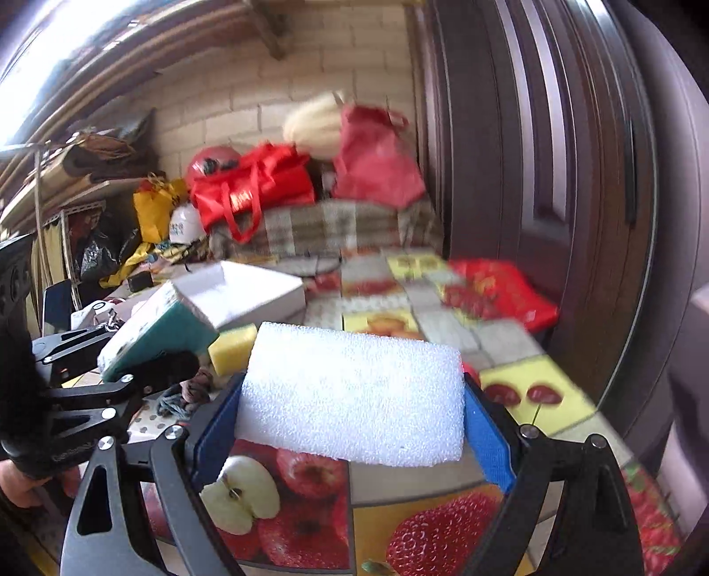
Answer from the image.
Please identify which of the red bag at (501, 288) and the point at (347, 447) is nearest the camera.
The point at (347, 447).
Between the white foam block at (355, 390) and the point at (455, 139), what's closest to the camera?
The white foam block at (355, 390).
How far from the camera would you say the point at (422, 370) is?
103 millimeters.
